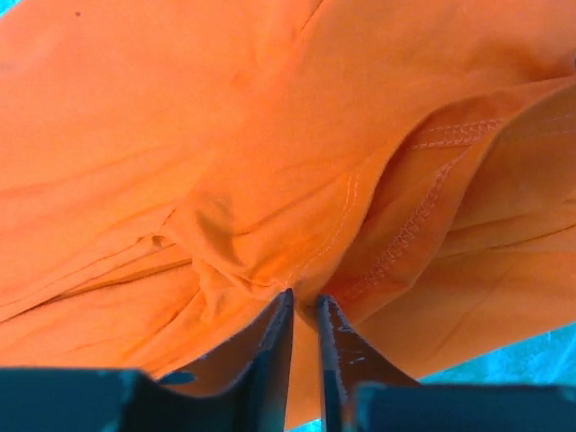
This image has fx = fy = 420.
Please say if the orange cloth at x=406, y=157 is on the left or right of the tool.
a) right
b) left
a
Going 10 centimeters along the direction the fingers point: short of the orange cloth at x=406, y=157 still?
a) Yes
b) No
b
